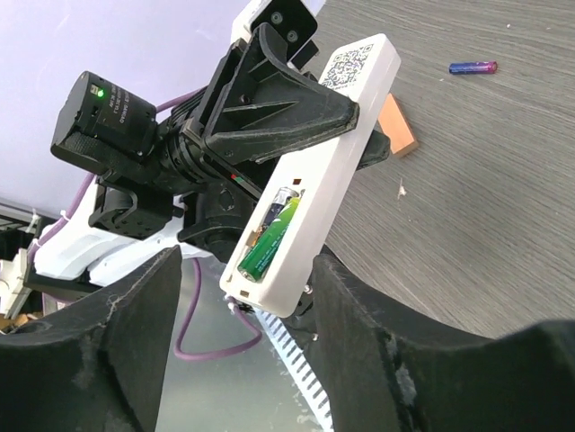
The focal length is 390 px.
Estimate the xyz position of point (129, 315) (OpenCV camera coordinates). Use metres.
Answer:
(-0.035, 0.022, 0.082)

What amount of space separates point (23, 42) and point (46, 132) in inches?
5.14

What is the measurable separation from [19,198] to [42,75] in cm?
21.0

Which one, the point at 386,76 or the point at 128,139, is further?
the point at 128,139

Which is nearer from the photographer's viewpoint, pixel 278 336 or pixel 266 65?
pixel 266 65

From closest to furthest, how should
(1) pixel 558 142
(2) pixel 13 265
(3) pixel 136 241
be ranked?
(1) pixel 558 142, (3) pixel 136 241, (2) pixel 13 265

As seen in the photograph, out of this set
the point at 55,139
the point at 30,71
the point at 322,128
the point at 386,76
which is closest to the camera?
the point at 322,128

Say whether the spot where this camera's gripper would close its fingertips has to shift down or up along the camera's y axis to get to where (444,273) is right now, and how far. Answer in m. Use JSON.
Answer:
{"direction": "down", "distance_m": 0.035}

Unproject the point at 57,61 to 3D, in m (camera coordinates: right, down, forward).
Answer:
(-0.327, -0.219, 0.521)

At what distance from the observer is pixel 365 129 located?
188 millimetres

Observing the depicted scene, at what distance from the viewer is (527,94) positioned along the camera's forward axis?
368mm

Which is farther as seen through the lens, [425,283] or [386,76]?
[425,283]

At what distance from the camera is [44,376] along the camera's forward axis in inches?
1.87

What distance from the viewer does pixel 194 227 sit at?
39.3 centimetres

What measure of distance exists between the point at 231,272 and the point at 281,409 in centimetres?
31.0

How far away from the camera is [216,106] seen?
0.23 metres

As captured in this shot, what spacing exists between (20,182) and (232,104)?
539mm

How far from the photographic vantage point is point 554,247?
0.32 metres

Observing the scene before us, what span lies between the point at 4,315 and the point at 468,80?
1360mm

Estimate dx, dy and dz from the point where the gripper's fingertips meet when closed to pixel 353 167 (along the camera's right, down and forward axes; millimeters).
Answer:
(47, -40, 37)

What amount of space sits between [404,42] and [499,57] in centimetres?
11.9

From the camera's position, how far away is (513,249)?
0.34 metres

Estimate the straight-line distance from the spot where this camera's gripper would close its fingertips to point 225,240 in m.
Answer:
0.24

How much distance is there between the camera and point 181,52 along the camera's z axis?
0.60m

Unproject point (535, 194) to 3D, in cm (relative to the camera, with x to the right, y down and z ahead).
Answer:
(20.4, -1.7, 33.9)

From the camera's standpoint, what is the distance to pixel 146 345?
0.09 meters

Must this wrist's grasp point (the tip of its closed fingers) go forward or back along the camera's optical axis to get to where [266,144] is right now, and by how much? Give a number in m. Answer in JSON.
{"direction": "forward", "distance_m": 0.049}
